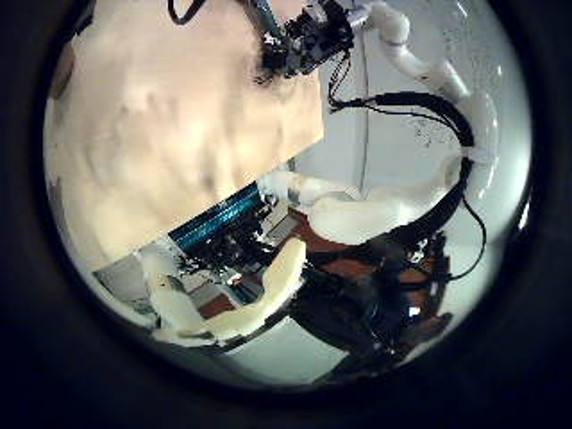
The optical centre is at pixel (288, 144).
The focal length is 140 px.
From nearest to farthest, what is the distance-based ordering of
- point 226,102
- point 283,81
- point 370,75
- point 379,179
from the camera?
point 226,102
point 283,81
point 370,75
point 379,179

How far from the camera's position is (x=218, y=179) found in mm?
304

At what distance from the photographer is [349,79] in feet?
3.02

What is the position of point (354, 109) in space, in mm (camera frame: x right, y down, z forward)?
(536, -280, 1001)

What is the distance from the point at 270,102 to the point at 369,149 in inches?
38.12

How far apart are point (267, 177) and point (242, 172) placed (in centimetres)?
12.4

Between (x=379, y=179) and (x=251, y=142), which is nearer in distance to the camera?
(x=251, y=142)

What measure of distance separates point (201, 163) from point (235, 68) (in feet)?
0.78

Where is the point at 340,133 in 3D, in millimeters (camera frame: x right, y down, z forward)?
(464, -103, 1148)

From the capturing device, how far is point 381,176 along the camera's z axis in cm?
100.0

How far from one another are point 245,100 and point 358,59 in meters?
0.94

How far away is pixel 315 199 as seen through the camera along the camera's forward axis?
0.35 metres

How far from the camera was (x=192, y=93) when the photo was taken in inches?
9.10

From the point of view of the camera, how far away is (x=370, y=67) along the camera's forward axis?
0.78 m

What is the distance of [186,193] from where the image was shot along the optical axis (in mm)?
245

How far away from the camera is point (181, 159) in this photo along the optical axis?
0.763 feet

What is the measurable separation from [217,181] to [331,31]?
0.47 m

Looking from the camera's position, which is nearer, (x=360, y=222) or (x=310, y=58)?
(x=360, y=222)

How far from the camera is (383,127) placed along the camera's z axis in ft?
2.90

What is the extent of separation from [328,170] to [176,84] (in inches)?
53.92

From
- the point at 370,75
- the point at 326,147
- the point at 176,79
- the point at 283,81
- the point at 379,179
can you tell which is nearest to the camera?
the point at 176,79

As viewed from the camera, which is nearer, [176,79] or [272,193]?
[176,79]

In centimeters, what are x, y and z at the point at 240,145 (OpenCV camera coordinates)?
(-12.3, 0.2, 34.1)
